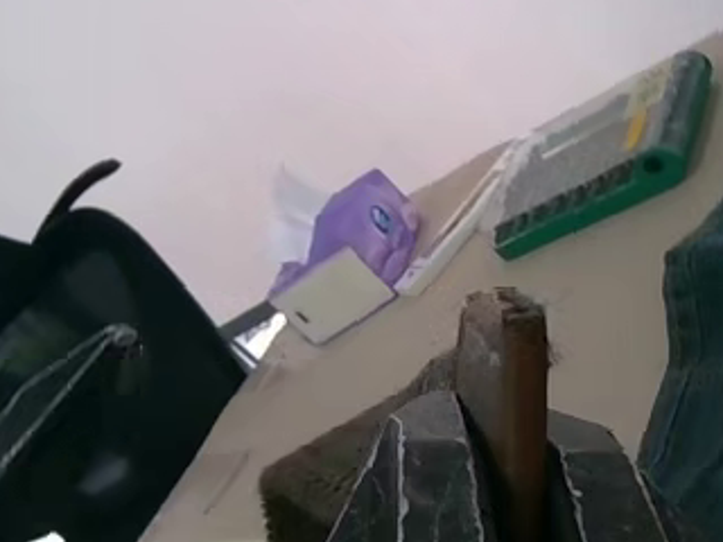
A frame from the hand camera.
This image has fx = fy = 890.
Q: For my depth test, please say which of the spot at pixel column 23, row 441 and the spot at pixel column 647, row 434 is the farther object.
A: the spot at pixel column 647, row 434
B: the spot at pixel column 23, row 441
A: A
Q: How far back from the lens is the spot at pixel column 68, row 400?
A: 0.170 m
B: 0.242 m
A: A
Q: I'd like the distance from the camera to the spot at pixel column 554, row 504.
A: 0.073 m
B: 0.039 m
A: A
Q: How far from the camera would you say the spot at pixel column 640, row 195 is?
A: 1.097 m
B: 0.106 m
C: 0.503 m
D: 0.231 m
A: C
